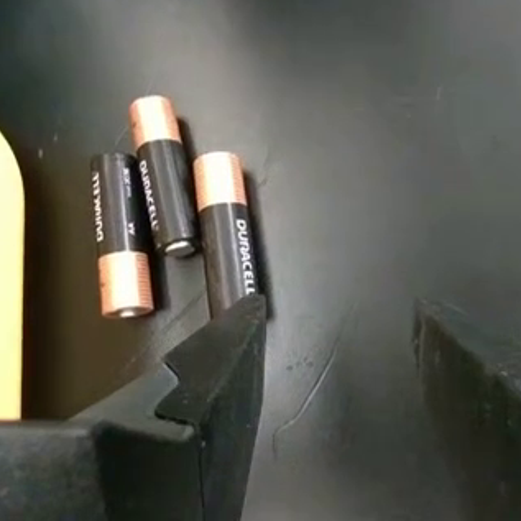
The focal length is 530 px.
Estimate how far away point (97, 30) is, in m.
0.198
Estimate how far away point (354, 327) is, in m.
0.152
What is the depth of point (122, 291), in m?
0.148
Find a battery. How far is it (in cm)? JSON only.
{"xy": [127, 299], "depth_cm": 14.8}
